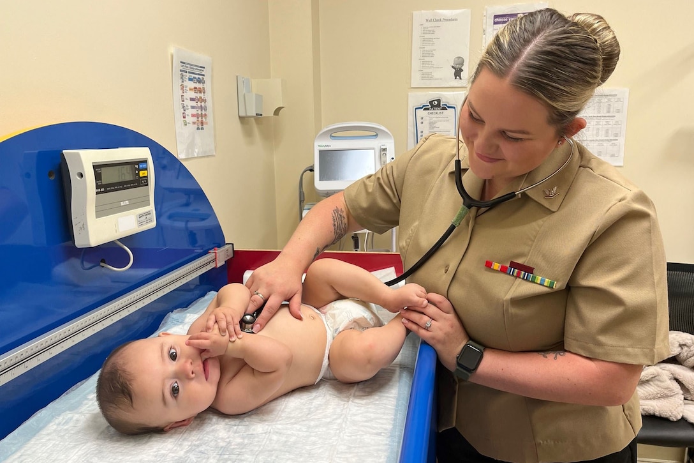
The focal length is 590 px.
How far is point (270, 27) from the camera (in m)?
2.15
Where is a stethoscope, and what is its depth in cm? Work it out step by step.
Location: (472, 203)
Endpoints: (386, 282), (566, 136)
Span in the image = sqrt((566 - 386)**2 + (282 - 136)**2) = 232 px
Actual span ~ 37.7 cm
Depth = focal length * actual span / span in the image = 590 * 37.7 / 232 = 95.9 cm
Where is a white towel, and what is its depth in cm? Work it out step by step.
Location: (660, 393)
Endpoints: (644, 368), (676, 421)
Span in the image = sqrt((676 - 644)**2 + (421 - 368)**2) = 62 px
Actual span ~ 15.9 cm
Depth = focal length * actual span / span in the image = 590 * 15.9 / 62 = 151.3 cm
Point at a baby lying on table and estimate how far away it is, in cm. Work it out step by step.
Location: (260, 356)
Endpoints: (99, 403), (424, 297)
Span in the image = sqrt((424 - 99)**2 + (403 - 297)**2) = 342 px
Actual span ~ 56.9 cm
Depth = focal length * actual span / span in the image = 590 * 56.9 / 342 = 98.2 cm
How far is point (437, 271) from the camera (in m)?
0.99
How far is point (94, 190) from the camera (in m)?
1.04
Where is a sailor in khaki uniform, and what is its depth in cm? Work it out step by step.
Location: (527, 313)
Endpoints: (435, 135), (630, 438)
Span in the image = sqrt((630 - 435)**2 + (438 - 135)**2) = 360 px
Actual span ~ 55.1 cm
Depth = focal length * actual span / span in the image = 590 * 55.1 / 360 = 90.3 cm
